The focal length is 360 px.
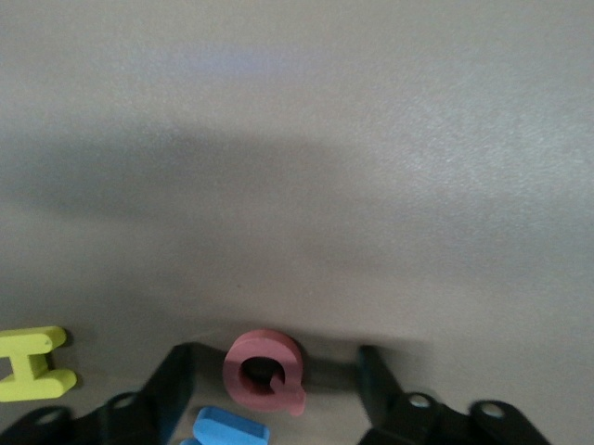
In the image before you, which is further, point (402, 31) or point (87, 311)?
point (87, 311)

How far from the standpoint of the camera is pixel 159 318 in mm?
149

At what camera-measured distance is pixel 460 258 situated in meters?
0.137

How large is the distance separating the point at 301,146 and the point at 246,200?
0.096 ft

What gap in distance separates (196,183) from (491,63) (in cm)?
11.5

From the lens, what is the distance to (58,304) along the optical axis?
5.94 inches

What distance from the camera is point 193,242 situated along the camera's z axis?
0.468 ft

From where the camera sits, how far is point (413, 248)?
138mm

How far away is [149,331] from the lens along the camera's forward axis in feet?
0.494

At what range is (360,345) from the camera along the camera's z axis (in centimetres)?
14.6

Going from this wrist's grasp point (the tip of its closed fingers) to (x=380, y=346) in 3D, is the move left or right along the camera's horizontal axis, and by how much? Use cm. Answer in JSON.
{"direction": "right", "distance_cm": 4.4}

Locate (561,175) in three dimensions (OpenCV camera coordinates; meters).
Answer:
(0.095, -0.018, 0.130)

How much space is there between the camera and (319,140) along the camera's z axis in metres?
0.133

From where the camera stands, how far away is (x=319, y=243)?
0.457 ft

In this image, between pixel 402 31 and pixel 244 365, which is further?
pixel 244 365

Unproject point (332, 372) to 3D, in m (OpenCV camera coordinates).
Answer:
(0.014, 0.062, 0.148)

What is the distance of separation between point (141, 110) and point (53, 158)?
0.135 ft

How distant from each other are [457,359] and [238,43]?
148 millimetres

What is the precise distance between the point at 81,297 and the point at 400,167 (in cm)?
14.0

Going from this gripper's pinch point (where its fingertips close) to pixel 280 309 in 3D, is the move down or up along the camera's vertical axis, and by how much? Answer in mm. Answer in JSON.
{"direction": "up", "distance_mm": 25}

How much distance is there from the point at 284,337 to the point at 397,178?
7.7 cm

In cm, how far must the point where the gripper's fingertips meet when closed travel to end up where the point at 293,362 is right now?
2.6

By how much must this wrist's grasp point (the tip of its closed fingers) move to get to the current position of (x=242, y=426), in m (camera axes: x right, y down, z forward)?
(-0.013, 0.026, -0.014)

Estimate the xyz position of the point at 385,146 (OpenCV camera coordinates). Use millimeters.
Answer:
(32, -29, 132)
